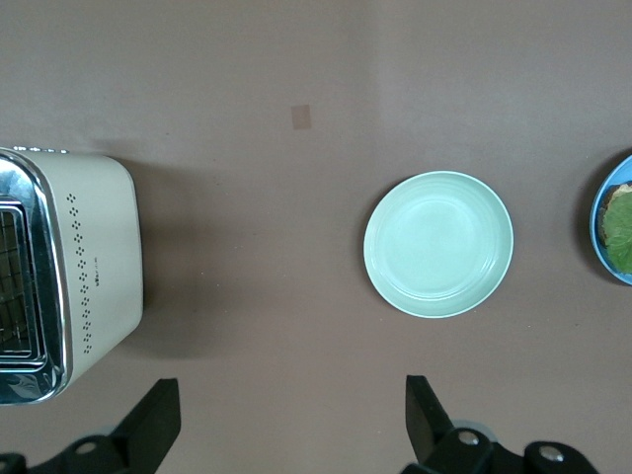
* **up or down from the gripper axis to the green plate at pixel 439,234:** up
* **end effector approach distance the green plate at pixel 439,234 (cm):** 35.8
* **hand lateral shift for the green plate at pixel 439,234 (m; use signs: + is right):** 0.173
